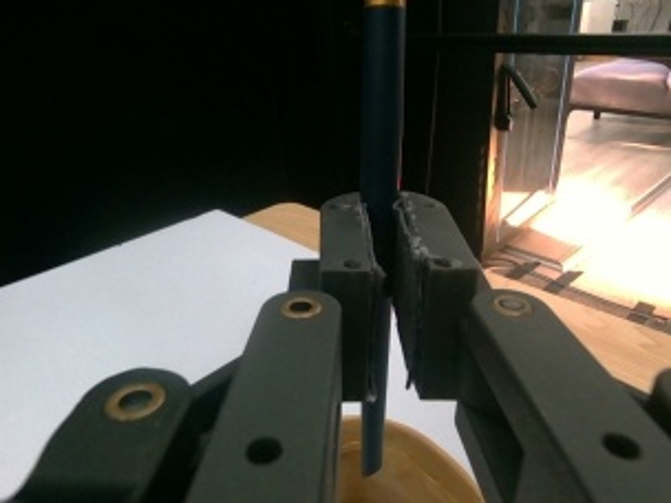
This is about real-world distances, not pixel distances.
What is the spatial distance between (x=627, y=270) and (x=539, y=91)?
707 mm

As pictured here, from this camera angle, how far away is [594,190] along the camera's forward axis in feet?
7.685

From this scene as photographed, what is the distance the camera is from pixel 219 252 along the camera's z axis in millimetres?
488

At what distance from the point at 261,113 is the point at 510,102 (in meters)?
0.939

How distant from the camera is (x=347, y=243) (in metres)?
0.090

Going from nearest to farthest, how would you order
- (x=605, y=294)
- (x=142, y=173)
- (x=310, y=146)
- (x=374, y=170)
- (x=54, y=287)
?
(x=374, y=170)
(x=54, y=287)
(x=142, y=173)
(x=310, y=146)
(x=605, y=294)

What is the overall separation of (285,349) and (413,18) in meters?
1.329

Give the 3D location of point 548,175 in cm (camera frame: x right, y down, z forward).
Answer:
(84.7, -30.3, 187.1)

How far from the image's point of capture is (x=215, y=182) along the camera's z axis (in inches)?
37.41

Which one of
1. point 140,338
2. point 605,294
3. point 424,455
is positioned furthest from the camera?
point 605,294

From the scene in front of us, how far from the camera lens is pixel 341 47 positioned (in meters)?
1.121

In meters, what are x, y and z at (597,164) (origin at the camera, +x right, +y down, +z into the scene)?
(1.489, -0.497, 2.666)

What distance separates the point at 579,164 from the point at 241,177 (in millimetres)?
2347

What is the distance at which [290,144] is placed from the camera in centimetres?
108.5

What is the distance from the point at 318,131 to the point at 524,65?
820mm

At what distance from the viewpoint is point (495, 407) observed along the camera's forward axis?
0.242 feet

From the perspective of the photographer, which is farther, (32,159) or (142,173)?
(142,173)

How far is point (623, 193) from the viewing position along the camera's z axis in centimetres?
227.3

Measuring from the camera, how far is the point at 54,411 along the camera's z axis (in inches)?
12.03

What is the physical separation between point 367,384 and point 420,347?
1.2 centimetres

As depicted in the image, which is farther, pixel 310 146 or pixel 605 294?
pixel 605 294

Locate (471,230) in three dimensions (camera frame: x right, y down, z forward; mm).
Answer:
(446, -69, 1558)

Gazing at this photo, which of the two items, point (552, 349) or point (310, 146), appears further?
point (310, 146)
